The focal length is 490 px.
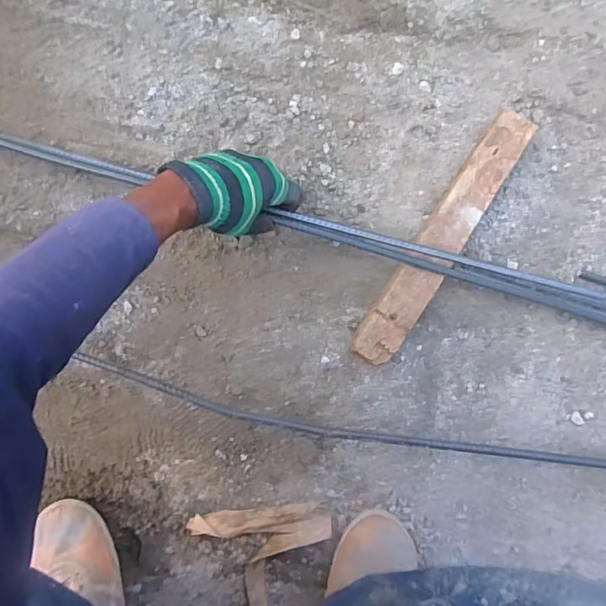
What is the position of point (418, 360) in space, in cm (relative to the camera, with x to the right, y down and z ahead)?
(14.5, 7.2, 61.8)

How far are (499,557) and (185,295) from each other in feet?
1.648

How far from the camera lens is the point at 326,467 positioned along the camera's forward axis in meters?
0.610

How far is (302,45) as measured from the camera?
0.658m

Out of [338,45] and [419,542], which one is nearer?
[419,542]

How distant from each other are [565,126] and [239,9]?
1.507ft

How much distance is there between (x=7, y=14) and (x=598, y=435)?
2.998 ft

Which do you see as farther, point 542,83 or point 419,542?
point 542,83

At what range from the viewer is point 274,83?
2.114 ft

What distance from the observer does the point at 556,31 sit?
0.682 meters

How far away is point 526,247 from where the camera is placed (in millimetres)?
638

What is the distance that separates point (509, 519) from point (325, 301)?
0.352 m

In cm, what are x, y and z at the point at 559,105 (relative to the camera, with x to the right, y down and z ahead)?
(34.2, -26.4, 65.7)

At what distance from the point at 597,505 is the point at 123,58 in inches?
32.30

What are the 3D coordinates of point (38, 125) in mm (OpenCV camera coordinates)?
(-329, -221, 614)

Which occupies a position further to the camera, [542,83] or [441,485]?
[542,83]

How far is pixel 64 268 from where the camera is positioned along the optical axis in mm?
361

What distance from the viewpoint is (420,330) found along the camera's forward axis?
62.5cm

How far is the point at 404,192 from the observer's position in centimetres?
64.8

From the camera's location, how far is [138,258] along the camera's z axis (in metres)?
0.409

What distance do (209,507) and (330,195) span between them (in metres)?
0.419
